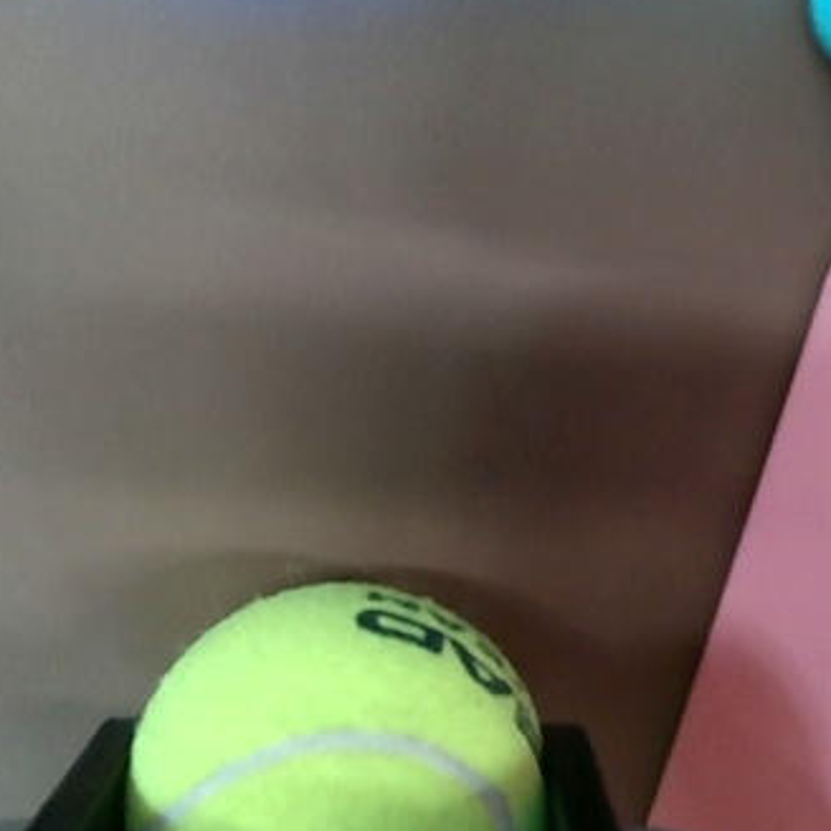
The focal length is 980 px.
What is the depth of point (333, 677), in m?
0.131
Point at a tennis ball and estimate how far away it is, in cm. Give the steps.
Position in the image: (338, 796)
Edges: (130, 800), (543, 800)
Apparent span = 543 - 130 = 413 px
Actual span ≈ 5.7 cm
Depth = focal length × actual span / apparent span = 980 × 5.7 / 413 = 13.5 cm
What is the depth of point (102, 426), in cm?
14.9
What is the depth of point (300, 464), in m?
0.157
